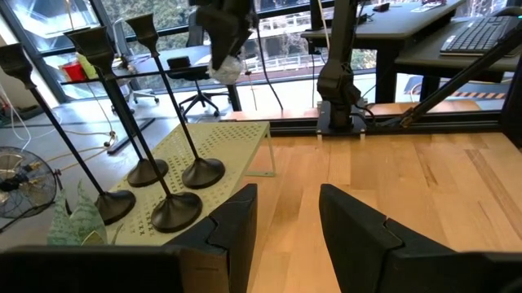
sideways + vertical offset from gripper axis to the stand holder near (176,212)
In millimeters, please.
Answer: 123 mm left, 137 mm down
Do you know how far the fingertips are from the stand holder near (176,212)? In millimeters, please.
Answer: 268 mm
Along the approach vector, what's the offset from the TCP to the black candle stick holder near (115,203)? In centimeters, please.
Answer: 23 cm
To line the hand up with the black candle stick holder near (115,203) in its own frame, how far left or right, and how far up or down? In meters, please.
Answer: 0.22 m left, 0.15 m down
